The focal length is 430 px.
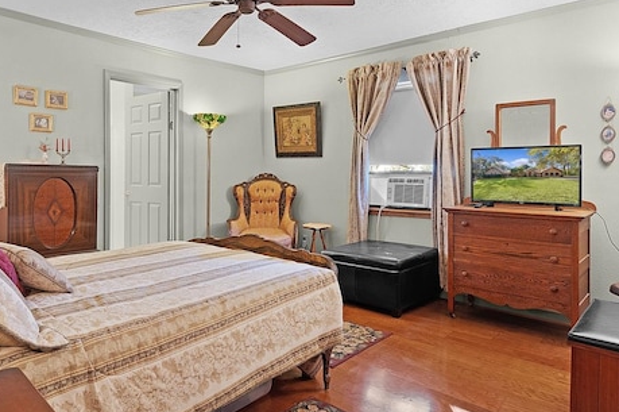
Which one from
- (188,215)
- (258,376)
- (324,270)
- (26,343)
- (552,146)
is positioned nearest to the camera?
(26,343)

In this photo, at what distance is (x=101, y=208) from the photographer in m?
4.11

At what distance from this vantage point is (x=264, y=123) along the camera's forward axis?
5837 millimetres

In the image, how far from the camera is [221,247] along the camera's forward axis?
10.3 feet

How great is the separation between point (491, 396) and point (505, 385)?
19 centimetres

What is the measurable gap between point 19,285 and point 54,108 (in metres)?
2.51

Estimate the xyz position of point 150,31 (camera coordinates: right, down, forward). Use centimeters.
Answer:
(-153, -168, 391)

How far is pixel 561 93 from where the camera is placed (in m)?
3.79

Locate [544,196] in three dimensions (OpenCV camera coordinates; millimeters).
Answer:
(1865, -86, 3701)

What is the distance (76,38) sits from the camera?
12.4ft

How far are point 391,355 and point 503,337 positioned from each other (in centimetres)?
102

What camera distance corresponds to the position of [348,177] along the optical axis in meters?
5.10

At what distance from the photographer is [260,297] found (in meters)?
2.10

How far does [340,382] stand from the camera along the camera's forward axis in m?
2.66

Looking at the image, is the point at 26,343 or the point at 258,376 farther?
the point at 258,376

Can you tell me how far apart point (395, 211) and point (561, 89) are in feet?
6.00

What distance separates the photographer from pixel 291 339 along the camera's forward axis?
88.3 inches

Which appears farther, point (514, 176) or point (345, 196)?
point (345, 196)

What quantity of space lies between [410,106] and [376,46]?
74 centimetres

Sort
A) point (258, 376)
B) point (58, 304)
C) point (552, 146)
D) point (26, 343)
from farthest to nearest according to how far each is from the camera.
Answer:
point (552, 146) > point (258, 376) > point (58, 304) > point (26, 343)

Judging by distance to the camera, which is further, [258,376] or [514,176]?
[514,176]

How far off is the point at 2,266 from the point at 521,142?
3.97 meters

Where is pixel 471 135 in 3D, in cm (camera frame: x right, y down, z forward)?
(150, -67, 423)
